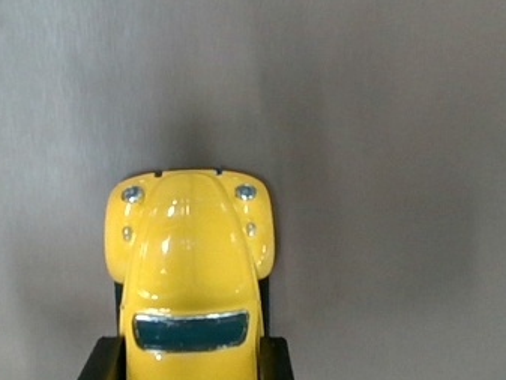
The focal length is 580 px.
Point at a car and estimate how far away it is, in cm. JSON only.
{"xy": [188, 338], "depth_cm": 14.8}
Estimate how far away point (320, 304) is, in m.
0.182
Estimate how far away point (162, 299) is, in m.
0.150
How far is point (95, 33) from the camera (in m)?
0.168
